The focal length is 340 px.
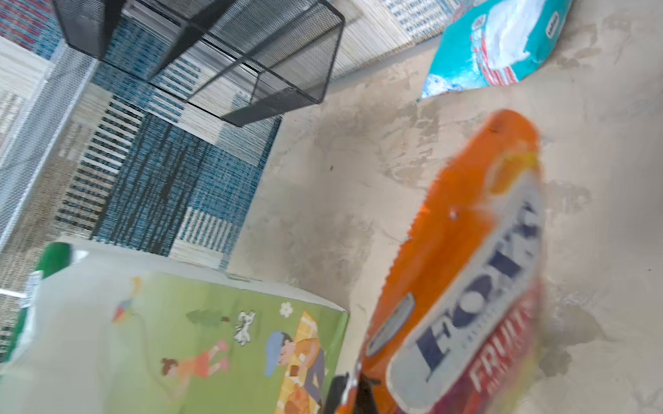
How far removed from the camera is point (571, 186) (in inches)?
9.41

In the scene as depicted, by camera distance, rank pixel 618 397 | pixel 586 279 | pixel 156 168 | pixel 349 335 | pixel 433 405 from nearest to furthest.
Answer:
pixel 433 405 → pixel 618 397 → pixel 586 279 → pixel 349 335 → pixel 156 168

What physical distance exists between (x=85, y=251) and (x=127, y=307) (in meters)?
0.048

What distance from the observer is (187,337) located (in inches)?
10.53

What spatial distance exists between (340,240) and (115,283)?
26.0cm

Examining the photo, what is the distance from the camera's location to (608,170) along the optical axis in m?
0.224

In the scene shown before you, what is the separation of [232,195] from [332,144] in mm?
369

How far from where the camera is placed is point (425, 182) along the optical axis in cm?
36.2

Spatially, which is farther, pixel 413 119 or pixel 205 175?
pixel 205 175

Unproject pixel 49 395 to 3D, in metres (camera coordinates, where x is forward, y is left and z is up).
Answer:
(0.210, 0.167, -0.104)

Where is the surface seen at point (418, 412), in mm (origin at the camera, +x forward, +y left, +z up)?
(99, -26, -57)

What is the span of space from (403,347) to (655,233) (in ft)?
0.663

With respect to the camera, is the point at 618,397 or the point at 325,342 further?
the point at 325,342

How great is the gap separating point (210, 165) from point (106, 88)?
0.766 ft

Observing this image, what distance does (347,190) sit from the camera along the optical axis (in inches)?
18.68

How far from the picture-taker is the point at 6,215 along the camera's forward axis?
0.584m

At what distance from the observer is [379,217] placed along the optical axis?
40.3cm

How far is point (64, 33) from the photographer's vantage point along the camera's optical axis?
521 mm

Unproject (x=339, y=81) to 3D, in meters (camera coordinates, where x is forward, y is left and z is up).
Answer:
(0.621, -0.016, 0.215)

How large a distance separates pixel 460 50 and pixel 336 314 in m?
0.290

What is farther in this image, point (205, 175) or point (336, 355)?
point (205, 175)

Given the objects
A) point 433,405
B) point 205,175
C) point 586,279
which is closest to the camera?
point 433,405

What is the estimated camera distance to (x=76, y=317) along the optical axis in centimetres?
22.8
